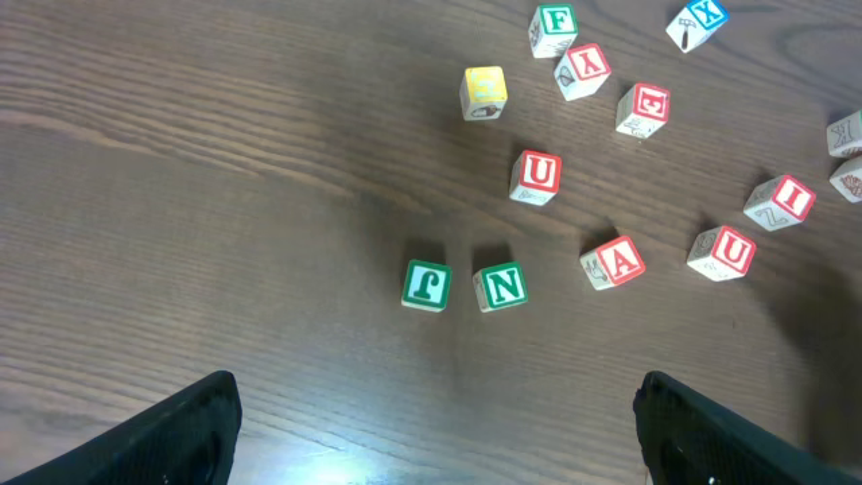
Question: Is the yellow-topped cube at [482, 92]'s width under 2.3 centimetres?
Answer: no

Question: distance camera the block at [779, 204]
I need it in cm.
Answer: 34.5

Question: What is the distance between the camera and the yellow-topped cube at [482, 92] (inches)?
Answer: 13.6

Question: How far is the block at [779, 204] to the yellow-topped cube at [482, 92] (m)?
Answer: 0.252

